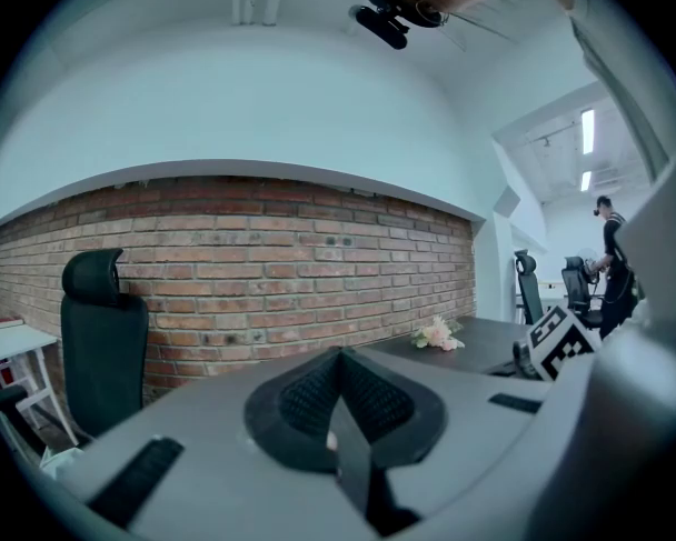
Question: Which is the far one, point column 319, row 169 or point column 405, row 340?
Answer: point column 405, row 340

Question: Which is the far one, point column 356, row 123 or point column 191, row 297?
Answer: point column 356, row 123

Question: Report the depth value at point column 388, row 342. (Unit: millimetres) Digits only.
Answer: 680

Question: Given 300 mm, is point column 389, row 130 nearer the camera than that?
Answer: No.

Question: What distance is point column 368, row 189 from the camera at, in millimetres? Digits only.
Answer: 657

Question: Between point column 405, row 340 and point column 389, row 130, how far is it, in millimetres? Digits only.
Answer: 981

